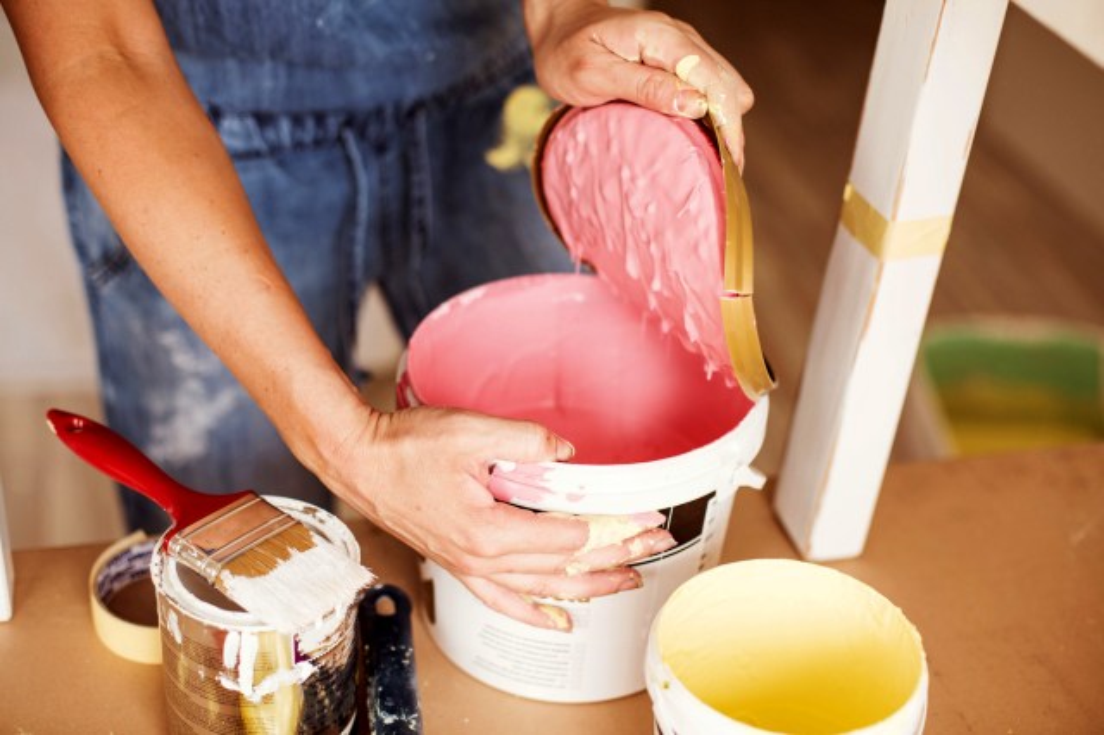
Need to know how long the paint bucket lid near (658, 226) is before moving on. [meters] Tell me briefly. The real-world length of the paint bucket lid near (658, 226) comes to approximately 0.202 m.
More than 0.09 m wide: is that true of the paintbrush near (230, 537)? Yes or no? No
